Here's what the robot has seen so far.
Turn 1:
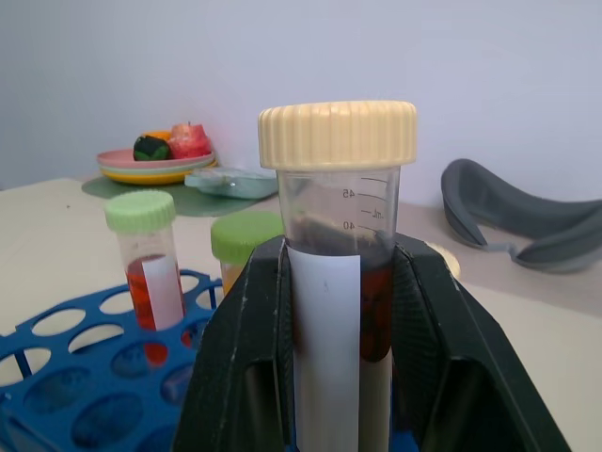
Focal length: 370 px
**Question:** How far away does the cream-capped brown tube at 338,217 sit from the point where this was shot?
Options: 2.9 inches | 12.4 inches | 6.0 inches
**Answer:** 2.9 inches

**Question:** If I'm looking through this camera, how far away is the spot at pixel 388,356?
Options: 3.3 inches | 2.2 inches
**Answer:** 3.3 inches

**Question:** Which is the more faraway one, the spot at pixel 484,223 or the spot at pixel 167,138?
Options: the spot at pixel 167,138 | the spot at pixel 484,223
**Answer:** the spot at pixel 167,138

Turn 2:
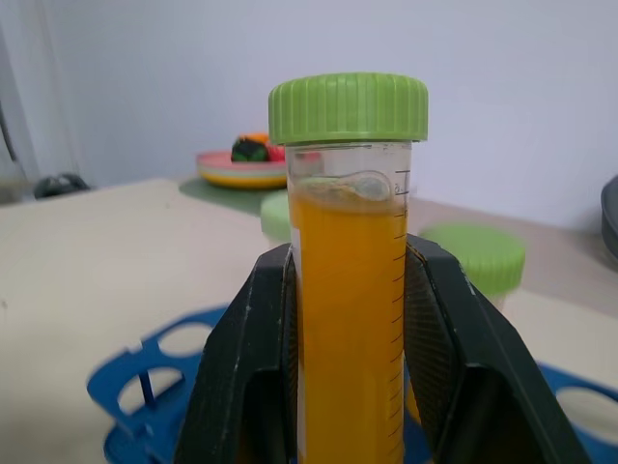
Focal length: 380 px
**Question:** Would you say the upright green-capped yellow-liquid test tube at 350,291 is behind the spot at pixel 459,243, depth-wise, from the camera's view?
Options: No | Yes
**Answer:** No

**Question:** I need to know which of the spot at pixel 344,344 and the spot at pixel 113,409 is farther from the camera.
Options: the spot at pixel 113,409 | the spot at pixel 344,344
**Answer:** the spot at pixel 113,409

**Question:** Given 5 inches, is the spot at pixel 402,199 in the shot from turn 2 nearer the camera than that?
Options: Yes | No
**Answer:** Yes

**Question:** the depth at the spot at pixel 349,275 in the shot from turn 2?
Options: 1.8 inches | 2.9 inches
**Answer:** 2.9 inches

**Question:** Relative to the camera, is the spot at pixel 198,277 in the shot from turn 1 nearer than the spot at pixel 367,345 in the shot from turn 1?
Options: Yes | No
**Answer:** No

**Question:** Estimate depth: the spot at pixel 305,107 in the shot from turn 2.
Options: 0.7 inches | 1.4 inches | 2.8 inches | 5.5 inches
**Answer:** 2.8 inches

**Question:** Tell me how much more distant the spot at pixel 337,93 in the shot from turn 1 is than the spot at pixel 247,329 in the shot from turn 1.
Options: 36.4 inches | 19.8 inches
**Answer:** 19.8 inches

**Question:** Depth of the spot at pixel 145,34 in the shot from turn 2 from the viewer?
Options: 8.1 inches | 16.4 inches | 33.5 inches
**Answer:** 33.5 inches

